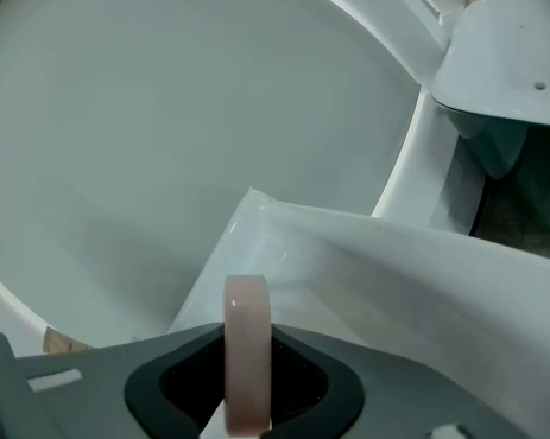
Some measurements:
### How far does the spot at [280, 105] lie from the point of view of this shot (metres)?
Roughly 0.40 metres from the viewpoint.

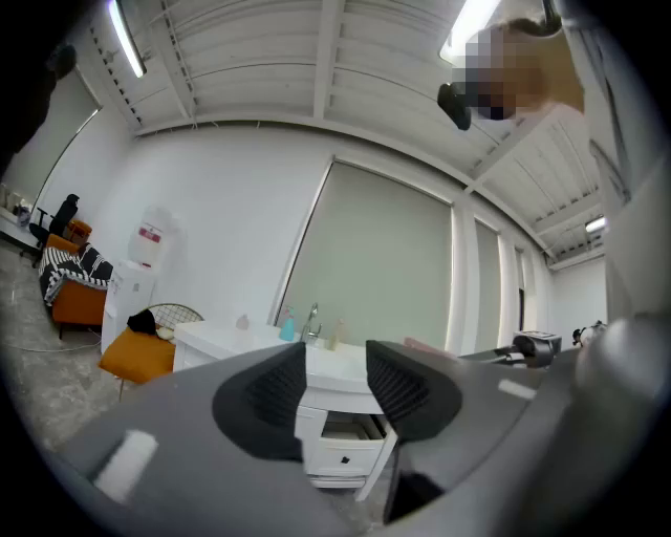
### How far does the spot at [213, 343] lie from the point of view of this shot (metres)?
Roughly 0.45 metres from the viewpoint.

